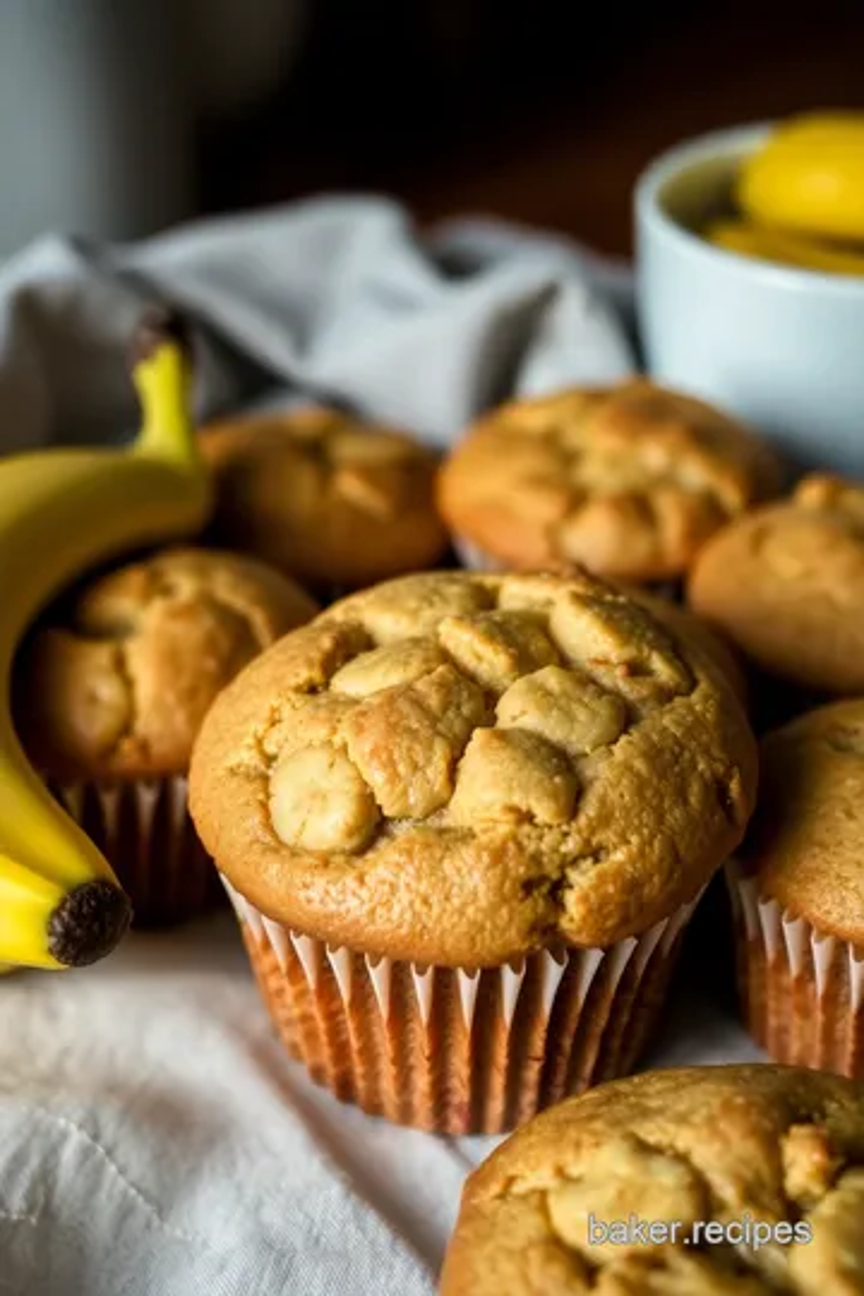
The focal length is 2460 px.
1. how wide the muffin located at (469, 836) is (cm)?
8.0 centimeters
2. Which of the banana stem located at (164, 390) and the muffin located at (469, 836) is at the greater distance from the camera?
the banana stem
3. Quick one: is the brown banana tip located at (87, 922) under 3 centimeters wide?
yes
4. how far away is the white paper muffin liner located at (459, 1023) from the camera in this shot
Answer in cm.
35.3 centimeters
